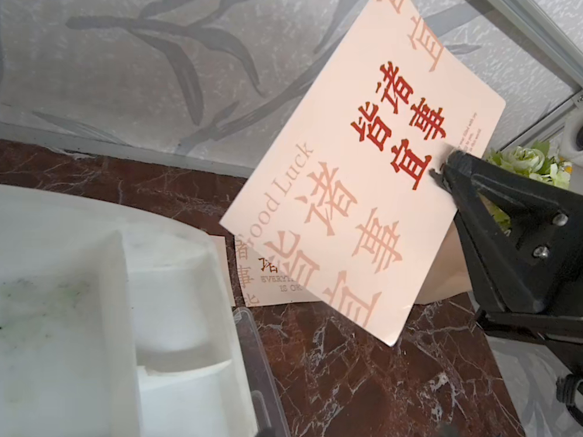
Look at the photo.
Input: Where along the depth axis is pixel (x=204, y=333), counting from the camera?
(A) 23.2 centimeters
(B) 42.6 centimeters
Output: (A) 23.2 centimeters
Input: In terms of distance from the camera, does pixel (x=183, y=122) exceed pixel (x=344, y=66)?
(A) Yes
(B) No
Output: (A) Yes
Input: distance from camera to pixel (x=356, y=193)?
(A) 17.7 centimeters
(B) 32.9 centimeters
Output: (A) 17.7 centimeters
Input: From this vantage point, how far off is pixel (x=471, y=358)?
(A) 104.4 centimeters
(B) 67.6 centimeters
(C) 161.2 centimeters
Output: (B) 67.6 centimeters
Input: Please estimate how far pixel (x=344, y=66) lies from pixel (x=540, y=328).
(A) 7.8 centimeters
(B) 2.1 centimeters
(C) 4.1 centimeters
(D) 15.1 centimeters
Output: (D) 15.1 centimeters
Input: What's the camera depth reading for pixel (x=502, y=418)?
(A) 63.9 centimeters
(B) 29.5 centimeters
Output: (A) 63.9 centimeters
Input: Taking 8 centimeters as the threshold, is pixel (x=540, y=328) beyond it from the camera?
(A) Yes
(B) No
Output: (A) Yes
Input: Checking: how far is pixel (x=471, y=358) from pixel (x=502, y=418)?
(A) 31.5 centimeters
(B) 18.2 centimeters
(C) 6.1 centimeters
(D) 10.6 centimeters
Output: (D) 10.6 centimeters
